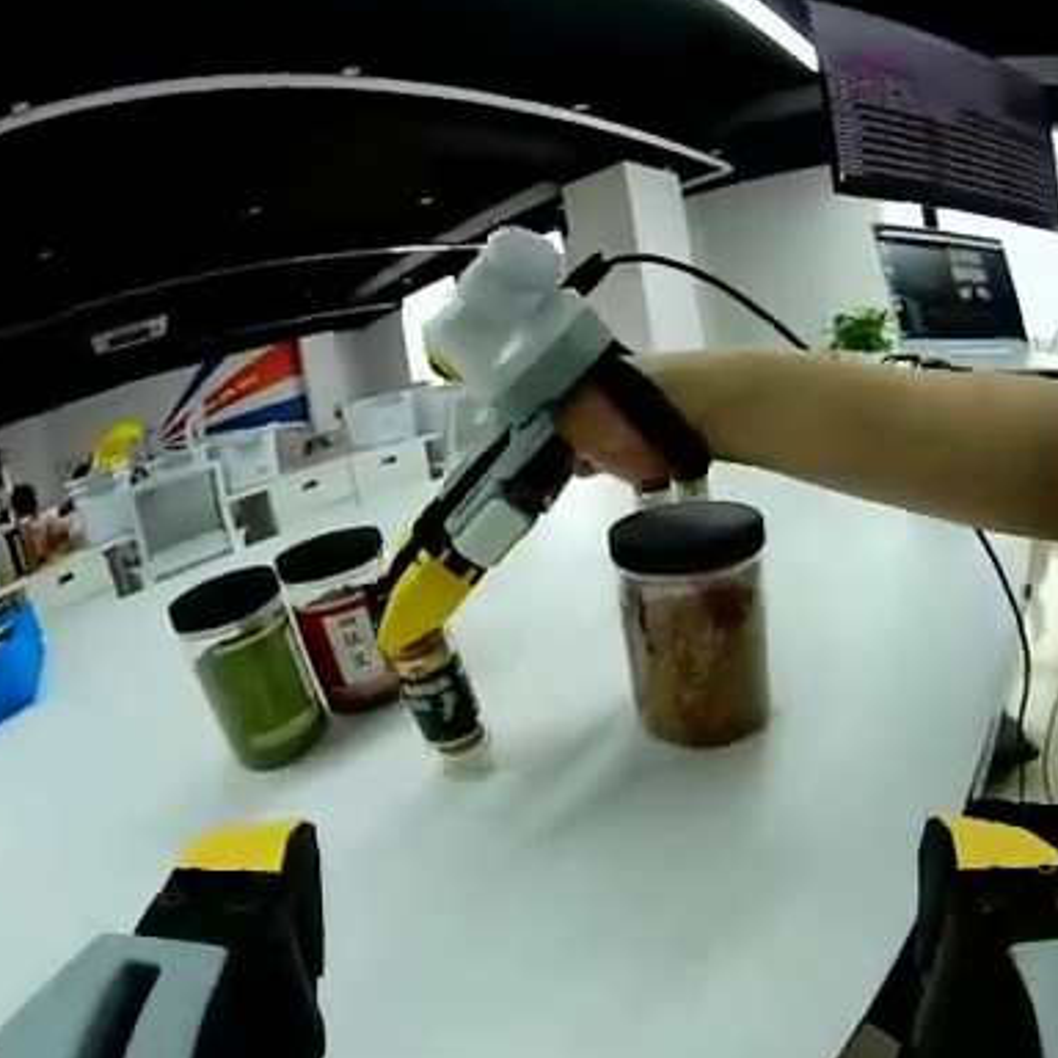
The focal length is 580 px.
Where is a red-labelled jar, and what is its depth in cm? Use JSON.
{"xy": [332, 568], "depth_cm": 36.5}
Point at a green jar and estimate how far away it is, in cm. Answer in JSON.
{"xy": [232, 624], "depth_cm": 29.8}
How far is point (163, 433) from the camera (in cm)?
580.0
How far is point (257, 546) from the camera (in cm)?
97.9
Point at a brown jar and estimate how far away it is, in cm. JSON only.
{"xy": [687, 560], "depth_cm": 28.0}
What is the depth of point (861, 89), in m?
0.650
